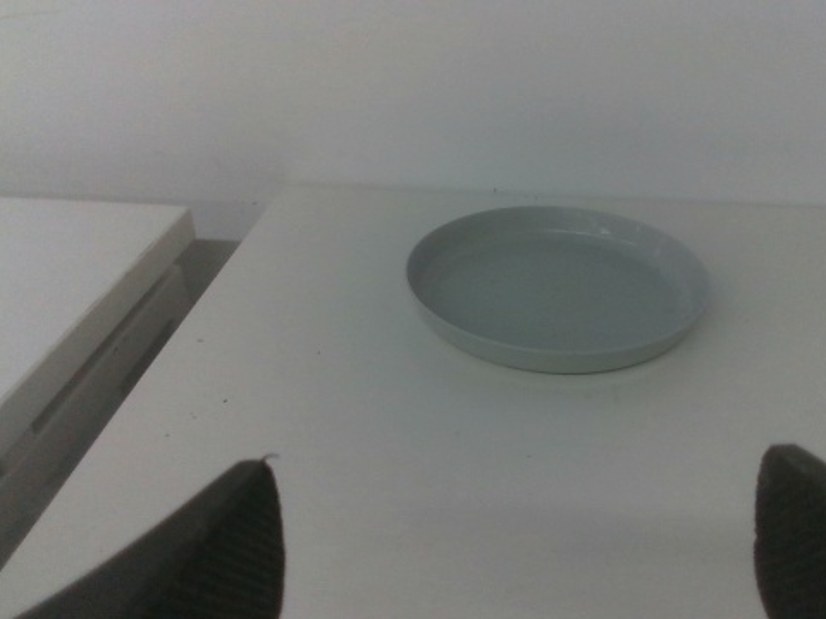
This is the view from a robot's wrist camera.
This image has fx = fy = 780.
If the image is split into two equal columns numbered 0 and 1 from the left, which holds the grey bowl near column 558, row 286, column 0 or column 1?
Column 1.
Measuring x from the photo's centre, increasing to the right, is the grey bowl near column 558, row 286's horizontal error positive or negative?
Positive.
